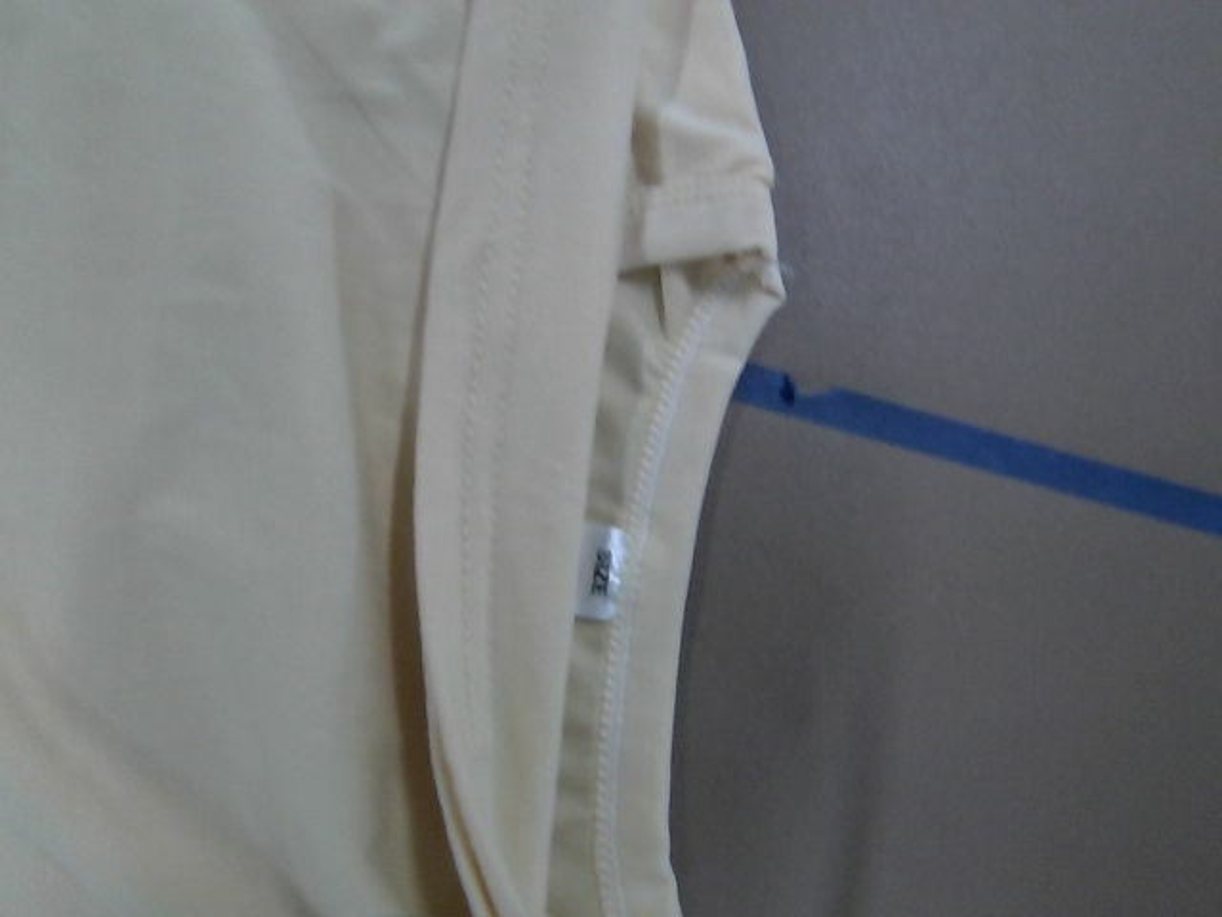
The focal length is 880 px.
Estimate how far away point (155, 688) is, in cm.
17.4
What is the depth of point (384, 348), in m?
0.192
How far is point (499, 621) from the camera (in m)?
0.185
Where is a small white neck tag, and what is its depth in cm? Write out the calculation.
Position in the image: (604, 543)
Opposite edges: (595, 620), (607, 525)
Size in the image = √((607 - 595)² + (620 - 525)²) = 96 px
Real size ≈ 2.1 cm
Depth = focal length · real size / size in the image = 880 · 2.1 / 96 = 19.2 cm
